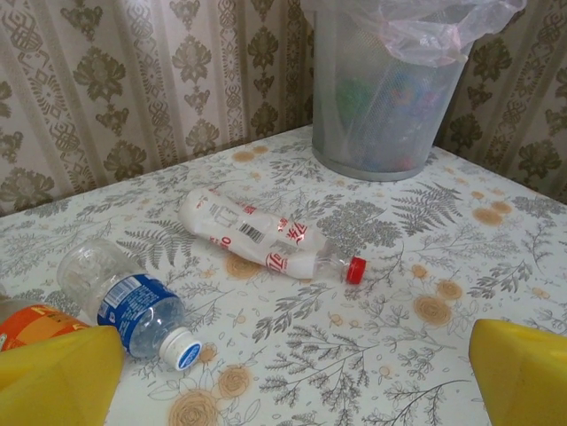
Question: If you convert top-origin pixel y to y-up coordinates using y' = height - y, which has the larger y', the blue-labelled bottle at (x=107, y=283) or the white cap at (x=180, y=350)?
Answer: The blue-labelled bottle

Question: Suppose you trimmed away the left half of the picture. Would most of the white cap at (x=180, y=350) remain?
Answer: No

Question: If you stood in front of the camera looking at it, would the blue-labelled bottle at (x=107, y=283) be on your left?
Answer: No

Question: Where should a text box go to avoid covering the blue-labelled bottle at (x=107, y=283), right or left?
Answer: Right

